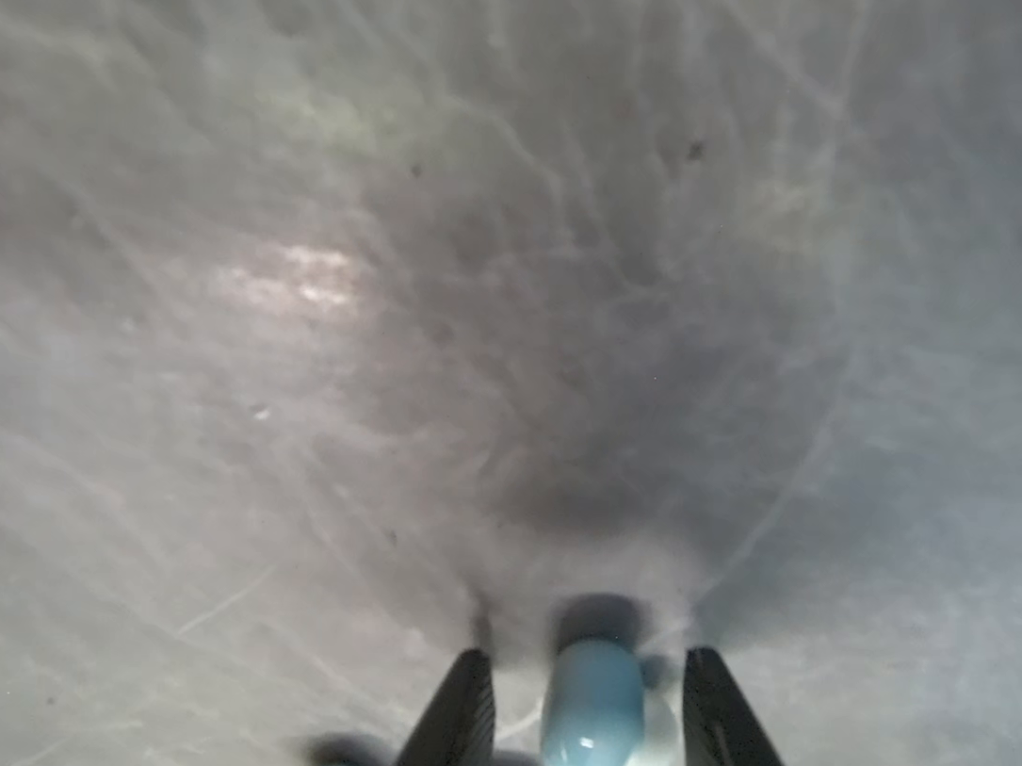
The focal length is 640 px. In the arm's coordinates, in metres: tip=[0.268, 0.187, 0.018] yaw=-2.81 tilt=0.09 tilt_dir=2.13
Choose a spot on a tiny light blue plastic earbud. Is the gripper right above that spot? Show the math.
Tiny light blue plastic earbud: at (591, 717)
Where the gripper would land: (581, 681)
Gap right in the image ≈ 0.001 m
Gap up in the image ≈ 0.001 m
Image right, in the arm's axes = (cos(yaw), sin(yaw)) = (cos(-2.81), sin(-2.81)) = (-0.946, -0.326)
Image up, in the arm's axes = (-sin(yaw), cos(yaw)) = (0.326, -0.946)
Move = gap right × image right + gap up × image up = 0.001 × (-0.946, -0.326) + 0.001 × (0.326, -0.946) = (-0.001, -0.001) m
New position = tip + move = (0.268, 0.187) + (-0.001, -0.001) = (0.267, 0.186) m
Distance to move = √((-0.001)² + (-0.001)²) = 0.001 m
Lined up (within 0.02 m)? 0.001 < 0.02, so yes
